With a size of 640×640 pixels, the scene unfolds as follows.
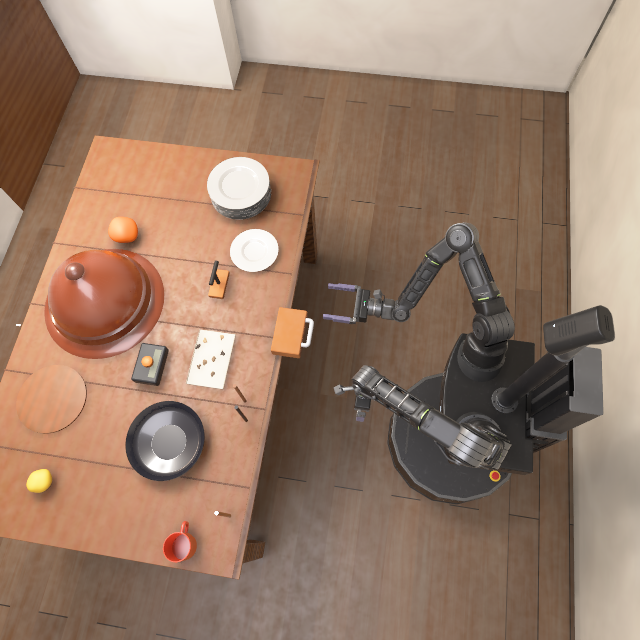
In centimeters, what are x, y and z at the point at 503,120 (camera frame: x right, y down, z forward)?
(116.5, -126.7, 345.8)

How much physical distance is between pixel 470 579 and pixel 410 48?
302.6 centimetres

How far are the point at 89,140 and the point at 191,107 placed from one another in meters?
0.685

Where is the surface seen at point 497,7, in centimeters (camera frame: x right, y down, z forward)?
(99.7, -175.5, 305.9)

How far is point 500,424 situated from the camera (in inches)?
72.40

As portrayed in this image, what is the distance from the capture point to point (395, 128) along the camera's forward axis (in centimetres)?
345.8

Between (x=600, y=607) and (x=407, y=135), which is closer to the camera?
(x=600, y=607)

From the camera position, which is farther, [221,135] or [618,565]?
[221,135]

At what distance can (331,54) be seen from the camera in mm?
3537

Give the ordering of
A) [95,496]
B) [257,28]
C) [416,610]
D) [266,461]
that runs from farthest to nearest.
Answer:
[257,28]
[266,461]
[416,610]
[95,496]

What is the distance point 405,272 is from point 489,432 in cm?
157.0

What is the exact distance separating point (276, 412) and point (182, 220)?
1.087m

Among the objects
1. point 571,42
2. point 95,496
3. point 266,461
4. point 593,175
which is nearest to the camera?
point 95,496

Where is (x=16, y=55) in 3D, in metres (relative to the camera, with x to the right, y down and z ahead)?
(-1.707, -1.488, 3.063)

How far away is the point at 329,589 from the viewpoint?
2.498m

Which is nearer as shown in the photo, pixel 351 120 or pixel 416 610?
pixel 416 610

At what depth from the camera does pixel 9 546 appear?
8.544 feet

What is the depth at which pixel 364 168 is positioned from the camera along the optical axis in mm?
3352

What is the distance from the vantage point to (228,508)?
188.0cm

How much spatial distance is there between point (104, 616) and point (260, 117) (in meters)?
2.919

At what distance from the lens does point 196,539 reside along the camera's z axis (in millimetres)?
1846

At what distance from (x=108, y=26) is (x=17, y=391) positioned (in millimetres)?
2392

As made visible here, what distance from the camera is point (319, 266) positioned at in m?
3.111
